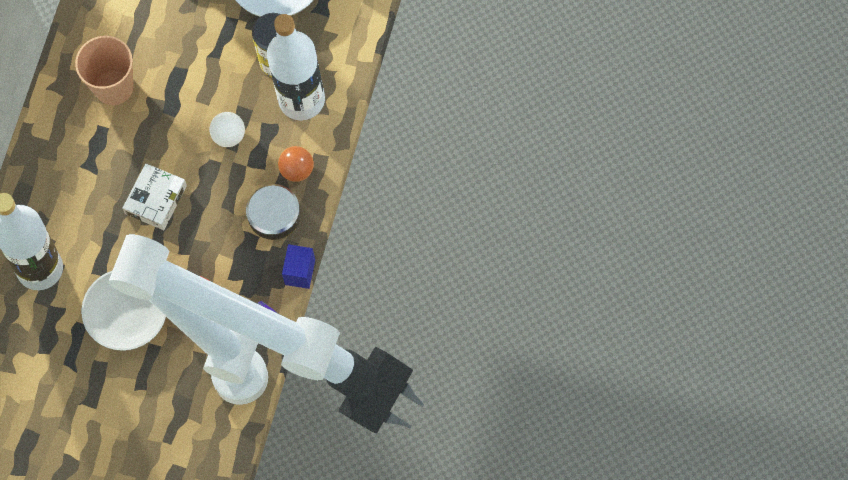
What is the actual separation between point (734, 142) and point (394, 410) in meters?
0.858

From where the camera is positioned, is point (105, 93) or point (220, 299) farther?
point (105, 93)

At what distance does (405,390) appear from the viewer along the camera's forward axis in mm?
4072

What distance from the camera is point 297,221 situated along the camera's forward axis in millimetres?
4325

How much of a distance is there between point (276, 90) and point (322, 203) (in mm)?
195

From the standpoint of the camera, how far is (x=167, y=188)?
14.249 feet

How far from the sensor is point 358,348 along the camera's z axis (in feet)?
17.180

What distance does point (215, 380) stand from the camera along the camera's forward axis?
13.864 feet

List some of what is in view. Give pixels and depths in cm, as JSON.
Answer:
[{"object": "block", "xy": [298, 266], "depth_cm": 426.2}, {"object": "bottle", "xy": [295, 71], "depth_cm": 422.3}]

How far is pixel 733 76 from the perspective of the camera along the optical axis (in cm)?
538.9

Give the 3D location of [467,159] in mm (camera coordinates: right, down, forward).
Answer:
(86, -159, 5357)

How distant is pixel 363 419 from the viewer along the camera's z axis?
13.235 ft

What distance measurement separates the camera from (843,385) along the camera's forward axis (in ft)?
16.950

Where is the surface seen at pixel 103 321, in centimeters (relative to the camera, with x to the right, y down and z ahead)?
(-50.8, 12.9, 429.8)

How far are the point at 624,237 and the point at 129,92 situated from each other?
1256mm

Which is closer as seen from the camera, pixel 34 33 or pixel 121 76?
pixel 121 76

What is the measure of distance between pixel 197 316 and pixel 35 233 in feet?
1.103

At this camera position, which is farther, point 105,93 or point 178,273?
point 105,93
